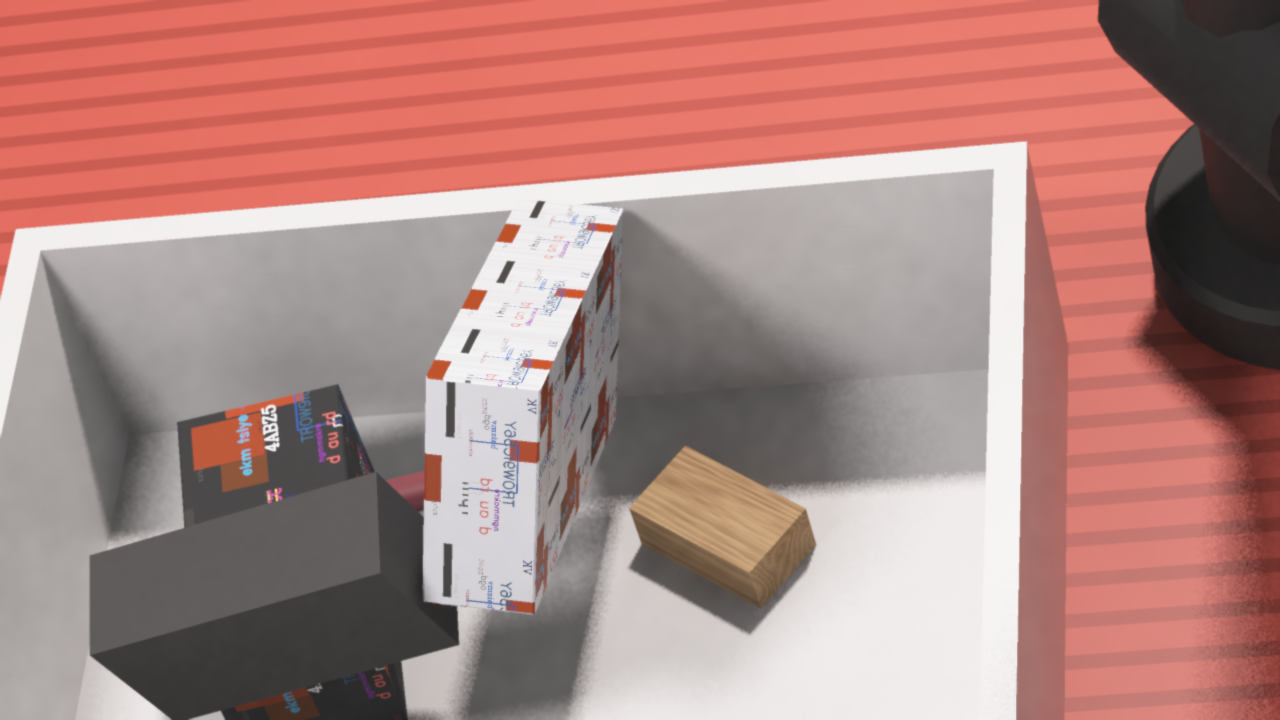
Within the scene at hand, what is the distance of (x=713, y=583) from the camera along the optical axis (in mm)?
1620

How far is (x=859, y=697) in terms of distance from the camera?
1.572 metres

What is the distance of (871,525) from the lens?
1622 millimetres

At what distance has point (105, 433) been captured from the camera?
1.704 meters

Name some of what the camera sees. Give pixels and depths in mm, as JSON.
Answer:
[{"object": "block", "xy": [267, 600], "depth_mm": 1478}]

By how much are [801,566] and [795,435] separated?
0.213ft

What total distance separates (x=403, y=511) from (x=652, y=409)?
208mm

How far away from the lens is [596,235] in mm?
1572

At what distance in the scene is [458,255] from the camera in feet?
5.344

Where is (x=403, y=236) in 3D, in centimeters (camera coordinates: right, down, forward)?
(-9.1, -4.8, 162.2)

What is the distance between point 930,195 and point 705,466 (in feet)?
0.461

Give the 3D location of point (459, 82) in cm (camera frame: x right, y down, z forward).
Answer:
(-7.8, -12.1, 182.7)

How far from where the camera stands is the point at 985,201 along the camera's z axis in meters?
1.582

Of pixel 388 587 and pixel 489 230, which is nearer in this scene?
pixel 388 587

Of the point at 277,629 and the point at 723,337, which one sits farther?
the point at 723,337

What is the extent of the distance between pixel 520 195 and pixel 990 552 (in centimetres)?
26.2

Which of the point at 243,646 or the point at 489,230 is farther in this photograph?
the point at 489,230

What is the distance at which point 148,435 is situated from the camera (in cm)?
173.0
